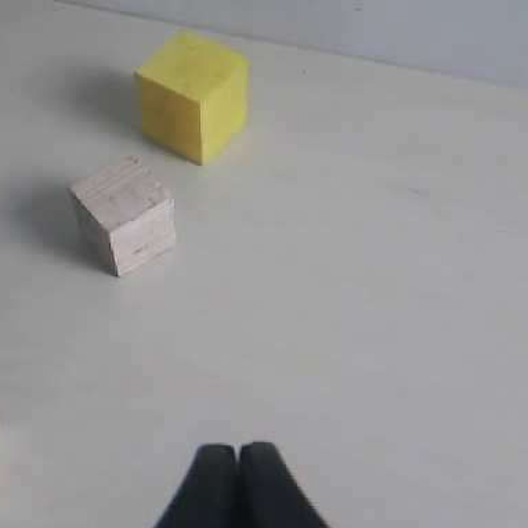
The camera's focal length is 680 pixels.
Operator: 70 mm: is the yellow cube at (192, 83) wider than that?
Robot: yes
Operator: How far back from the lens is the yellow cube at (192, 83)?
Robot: approximately 48.6 cm
